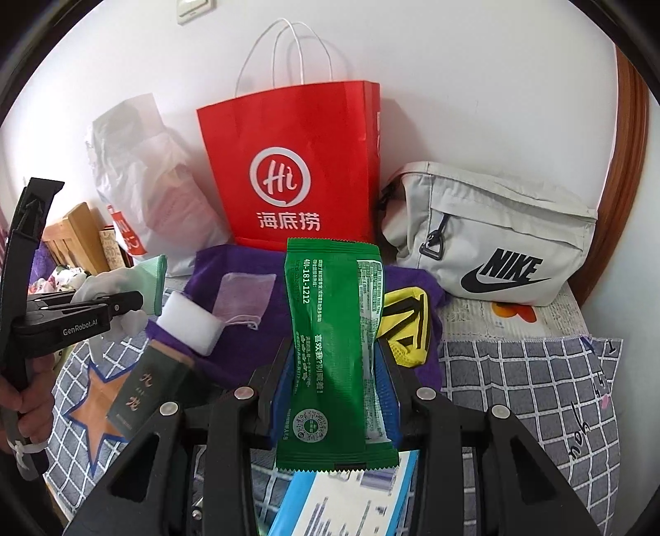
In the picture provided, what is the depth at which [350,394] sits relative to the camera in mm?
98

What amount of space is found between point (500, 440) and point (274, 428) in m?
0.07

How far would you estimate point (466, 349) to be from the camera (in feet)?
0.91

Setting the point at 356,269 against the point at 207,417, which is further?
the point at 356,269

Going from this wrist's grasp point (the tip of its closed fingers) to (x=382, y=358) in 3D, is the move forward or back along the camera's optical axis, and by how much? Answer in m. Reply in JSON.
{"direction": "back", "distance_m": 0.032}

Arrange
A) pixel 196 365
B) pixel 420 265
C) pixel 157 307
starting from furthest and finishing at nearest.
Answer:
pixel 420 265 > pixel 196 365 > pixel 157 307

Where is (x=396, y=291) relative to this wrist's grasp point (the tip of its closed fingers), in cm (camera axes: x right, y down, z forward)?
(7.2, -2.4, 17.0)

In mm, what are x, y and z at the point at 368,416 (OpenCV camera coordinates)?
(14, 57, 95)

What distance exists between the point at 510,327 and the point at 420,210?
0.21 meters

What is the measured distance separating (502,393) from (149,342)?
19.21 inches

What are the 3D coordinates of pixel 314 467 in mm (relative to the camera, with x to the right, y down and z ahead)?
(-8, 75, 82)

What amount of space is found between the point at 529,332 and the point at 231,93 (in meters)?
0.61

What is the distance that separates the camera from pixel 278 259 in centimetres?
38.0

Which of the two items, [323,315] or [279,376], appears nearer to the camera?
[279,376]

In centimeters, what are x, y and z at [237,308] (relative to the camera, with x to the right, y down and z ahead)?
(-13.5, 3.8, 33.0)

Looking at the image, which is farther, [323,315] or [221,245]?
[221,245]

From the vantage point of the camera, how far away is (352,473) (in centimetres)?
14.7

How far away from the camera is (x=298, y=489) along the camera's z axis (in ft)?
0.46

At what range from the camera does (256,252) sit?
388 millimetres

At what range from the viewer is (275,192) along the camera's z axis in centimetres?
31.8

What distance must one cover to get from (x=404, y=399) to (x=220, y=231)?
1.369 ft

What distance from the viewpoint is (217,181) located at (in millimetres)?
328

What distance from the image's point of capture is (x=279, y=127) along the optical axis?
0.25 metres

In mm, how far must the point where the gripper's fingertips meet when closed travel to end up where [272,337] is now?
197

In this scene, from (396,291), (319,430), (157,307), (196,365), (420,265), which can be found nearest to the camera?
(319,430)

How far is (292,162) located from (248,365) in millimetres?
249

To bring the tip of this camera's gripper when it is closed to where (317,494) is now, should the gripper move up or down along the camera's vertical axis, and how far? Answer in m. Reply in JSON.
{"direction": "down", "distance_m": 0.119}
